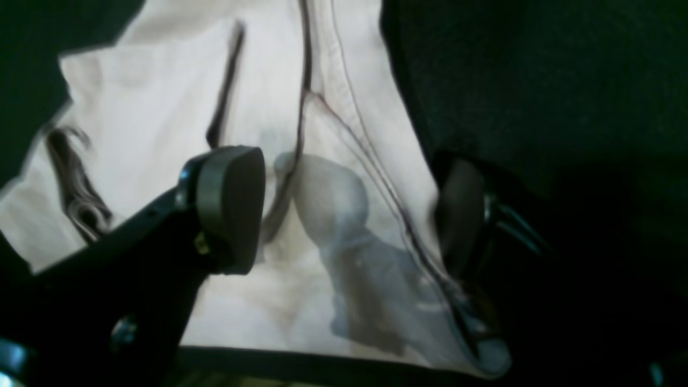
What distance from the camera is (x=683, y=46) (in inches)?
2.84

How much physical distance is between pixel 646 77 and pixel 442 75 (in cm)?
5.3

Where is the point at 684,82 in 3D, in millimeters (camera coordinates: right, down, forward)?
(87, -29, 74)

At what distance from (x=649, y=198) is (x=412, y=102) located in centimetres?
7.3

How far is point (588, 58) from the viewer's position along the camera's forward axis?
0.265ft

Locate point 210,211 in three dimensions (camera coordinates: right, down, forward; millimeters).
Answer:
(-32, 4, 71)

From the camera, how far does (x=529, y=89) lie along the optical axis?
8.9 cm

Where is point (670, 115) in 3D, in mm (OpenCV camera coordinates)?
(86, -21, 77)

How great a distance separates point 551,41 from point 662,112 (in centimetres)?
3.4

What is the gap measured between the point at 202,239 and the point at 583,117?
111 mm

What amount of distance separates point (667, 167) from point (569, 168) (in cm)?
2.3

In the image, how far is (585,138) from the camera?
0.086 metres

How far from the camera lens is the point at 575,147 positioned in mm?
87

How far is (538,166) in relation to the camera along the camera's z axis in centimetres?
9.2

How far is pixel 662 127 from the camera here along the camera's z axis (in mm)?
78

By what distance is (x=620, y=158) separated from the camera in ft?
0.273

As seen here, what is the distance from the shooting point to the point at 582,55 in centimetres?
8.1

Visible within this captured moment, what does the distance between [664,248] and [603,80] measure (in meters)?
0.052
